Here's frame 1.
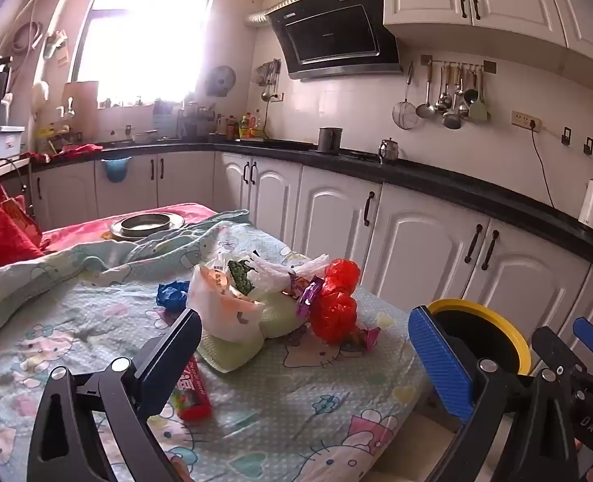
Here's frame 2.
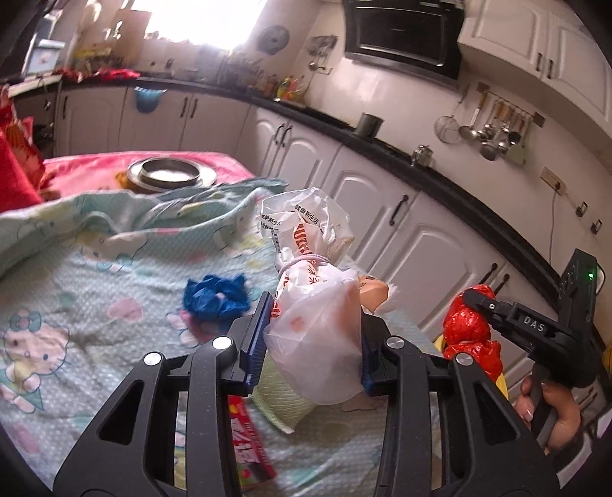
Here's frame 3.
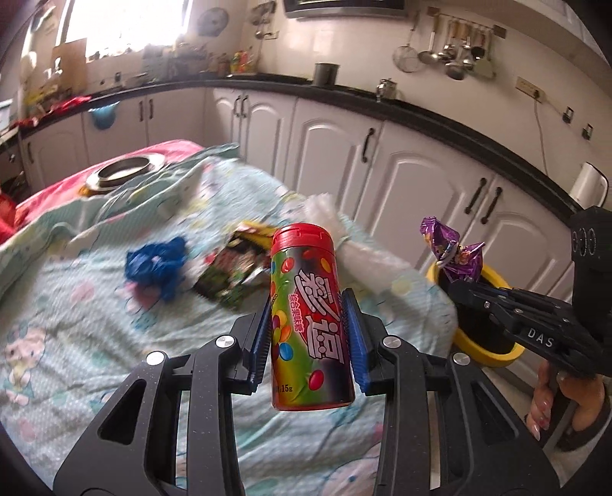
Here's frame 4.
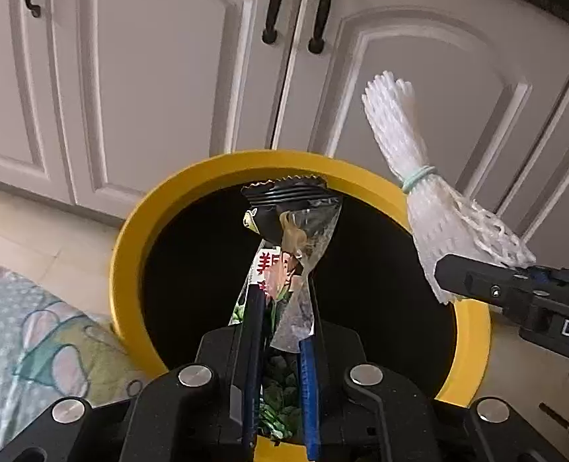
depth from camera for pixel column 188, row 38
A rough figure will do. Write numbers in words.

Five hundred twelve millimetres.

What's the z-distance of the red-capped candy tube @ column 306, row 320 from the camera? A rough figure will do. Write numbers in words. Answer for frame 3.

Ninety-one millimetres.

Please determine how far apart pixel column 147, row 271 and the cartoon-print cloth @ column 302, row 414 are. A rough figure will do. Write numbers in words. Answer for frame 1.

Three hundred twenty-six millimetres.

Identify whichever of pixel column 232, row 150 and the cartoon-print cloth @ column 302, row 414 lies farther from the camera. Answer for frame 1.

Pixel column 232, row 150.

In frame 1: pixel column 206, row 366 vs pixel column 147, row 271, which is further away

Pixel column 147, row 271.

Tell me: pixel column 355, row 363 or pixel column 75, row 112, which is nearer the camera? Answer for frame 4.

Pixel column 355, row 363.

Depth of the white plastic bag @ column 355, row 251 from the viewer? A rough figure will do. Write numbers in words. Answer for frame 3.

Two hundred forty-five millimetres.

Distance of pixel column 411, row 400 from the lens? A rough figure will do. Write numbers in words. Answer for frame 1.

Two hundred twenty-three millimetres.

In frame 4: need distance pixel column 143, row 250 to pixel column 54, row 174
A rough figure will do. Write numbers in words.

Six hundred thirty-two millimetres.

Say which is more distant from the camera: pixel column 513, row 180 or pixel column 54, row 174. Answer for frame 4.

Pixel column 54, row 174.

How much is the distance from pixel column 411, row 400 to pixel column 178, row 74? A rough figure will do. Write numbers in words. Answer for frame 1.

Two thousand three hundred ninety-six millimetres.

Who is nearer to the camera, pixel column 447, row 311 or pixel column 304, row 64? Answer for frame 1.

Pixel column 447, row 311.

